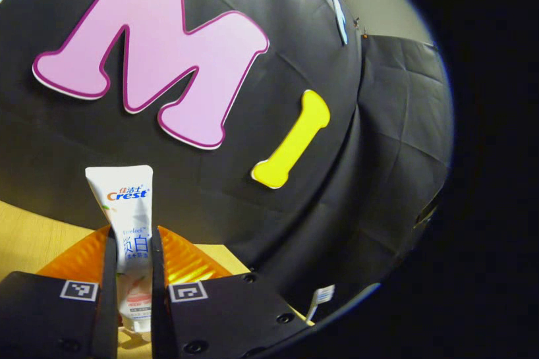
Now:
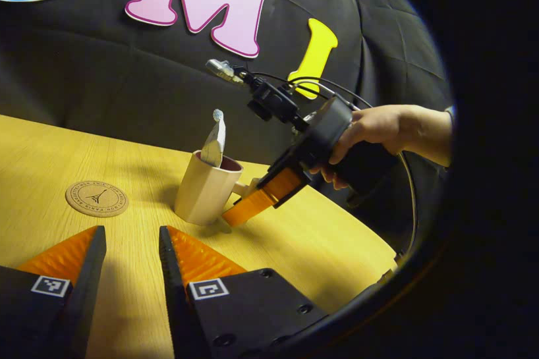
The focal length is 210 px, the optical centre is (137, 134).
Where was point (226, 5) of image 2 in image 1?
[194, 69]
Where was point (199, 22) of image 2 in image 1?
[143, 96]
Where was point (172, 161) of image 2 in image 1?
hidden
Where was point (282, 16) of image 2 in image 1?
[270, 86]
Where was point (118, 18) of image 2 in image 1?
[24, 80]
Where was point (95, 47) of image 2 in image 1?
out of view
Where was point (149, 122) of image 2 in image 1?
[59, 206]
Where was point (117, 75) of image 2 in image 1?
[20, 153]
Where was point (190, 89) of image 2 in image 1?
hidden
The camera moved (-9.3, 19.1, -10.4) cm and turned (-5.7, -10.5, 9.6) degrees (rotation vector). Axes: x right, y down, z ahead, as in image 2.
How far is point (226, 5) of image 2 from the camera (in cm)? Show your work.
In image 1: (194, 69)
Lens distortion: too large to triangulate
Depth ≈ 39.6 cm
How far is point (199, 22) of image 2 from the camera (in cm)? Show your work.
In image 1: (143, 96)
Lens distortion: too large to triangulate
Depth ≈ 41.5 cm
